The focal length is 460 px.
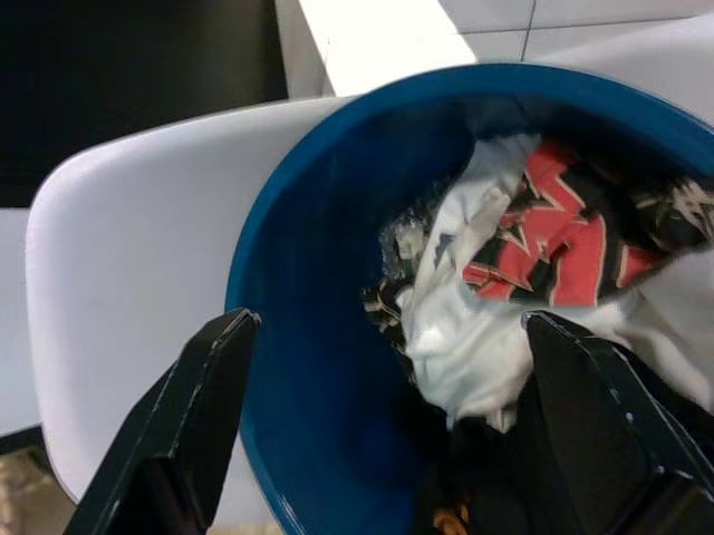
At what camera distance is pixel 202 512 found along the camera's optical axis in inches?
3.00

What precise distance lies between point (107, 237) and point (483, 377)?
10.21 inches

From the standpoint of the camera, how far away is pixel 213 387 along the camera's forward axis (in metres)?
0.081

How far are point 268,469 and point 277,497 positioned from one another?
1.6 centimetres

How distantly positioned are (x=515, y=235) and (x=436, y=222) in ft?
0.203

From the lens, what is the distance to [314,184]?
242 millimetres

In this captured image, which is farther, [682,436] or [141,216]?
[141,216]

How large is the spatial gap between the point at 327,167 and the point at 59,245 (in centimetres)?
19.8

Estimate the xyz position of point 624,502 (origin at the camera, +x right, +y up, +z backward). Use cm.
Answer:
(4.2, -3.8, -7.2)

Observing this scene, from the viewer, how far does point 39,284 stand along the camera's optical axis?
29.6 cm

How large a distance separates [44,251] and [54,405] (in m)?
0.103

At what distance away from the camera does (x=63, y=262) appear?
30.0cm

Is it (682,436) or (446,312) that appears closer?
(682,436)

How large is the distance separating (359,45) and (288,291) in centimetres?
89.3

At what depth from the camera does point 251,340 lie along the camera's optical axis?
0.345 ft

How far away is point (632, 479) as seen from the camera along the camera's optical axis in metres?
0.070

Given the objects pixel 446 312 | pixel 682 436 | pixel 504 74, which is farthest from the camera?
pixel 446 312

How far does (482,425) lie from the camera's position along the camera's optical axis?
250mm

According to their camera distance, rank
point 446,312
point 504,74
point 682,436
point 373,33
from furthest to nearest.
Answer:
point 373,33
point 446,312
point 504,74
point 682,436

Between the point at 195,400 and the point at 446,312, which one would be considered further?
the point at 446,312

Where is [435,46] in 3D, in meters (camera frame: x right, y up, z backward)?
(0.147, 0.445, -0.916)

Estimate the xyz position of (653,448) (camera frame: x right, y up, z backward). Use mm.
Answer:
(43, -27, -68)

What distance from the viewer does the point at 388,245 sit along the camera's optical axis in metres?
0.329
